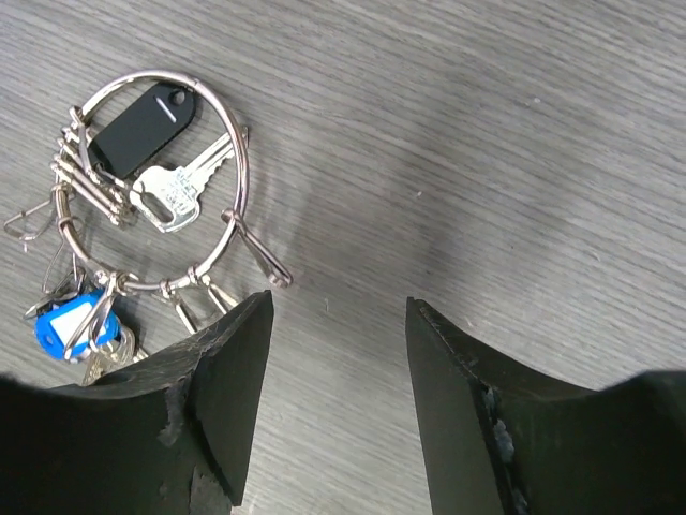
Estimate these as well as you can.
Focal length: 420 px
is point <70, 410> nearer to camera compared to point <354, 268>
Yep.
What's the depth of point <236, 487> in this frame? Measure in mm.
104
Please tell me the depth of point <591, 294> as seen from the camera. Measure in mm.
150
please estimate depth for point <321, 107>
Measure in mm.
150
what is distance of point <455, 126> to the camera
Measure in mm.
145
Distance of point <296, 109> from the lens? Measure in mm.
152
